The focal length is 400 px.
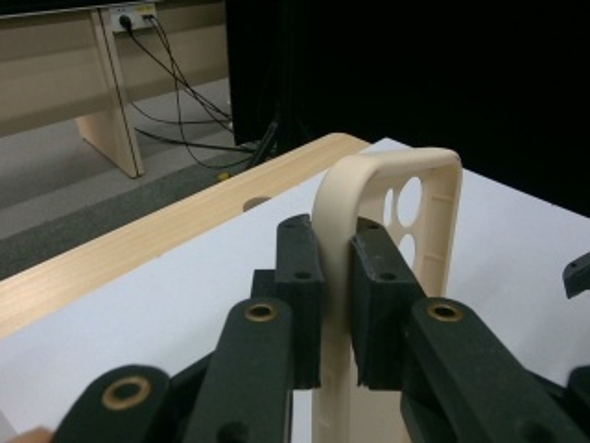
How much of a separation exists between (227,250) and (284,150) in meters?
1.208

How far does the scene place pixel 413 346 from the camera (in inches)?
2.74

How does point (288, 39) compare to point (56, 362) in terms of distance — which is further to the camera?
point (288, 39)

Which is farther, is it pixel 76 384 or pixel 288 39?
pixel 288 39

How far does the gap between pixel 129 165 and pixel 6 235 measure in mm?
531

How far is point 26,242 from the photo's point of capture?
1.420 metres

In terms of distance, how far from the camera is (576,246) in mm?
430

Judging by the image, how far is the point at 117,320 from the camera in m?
0.341

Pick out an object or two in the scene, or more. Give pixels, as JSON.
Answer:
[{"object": "case", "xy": [384, 196]}]

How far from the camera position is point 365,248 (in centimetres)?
9.1

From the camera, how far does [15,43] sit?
49.18 inches

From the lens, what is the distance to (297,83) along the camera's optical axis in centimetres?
142.8

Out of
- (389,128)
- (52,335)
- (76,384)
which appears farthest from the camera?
(389,128)

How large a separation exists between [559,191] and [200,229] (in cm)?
89.2

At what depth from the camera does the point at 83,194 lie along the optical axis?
5.430 ft

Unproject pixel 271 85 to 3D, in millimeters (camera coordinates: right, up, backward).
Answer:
(-86, 510, -1506)

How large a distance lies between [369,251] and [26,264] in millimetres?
1554

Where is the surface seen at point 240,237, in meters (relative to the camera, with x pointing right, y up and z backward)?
(-0.059, -0.017, -0.433)
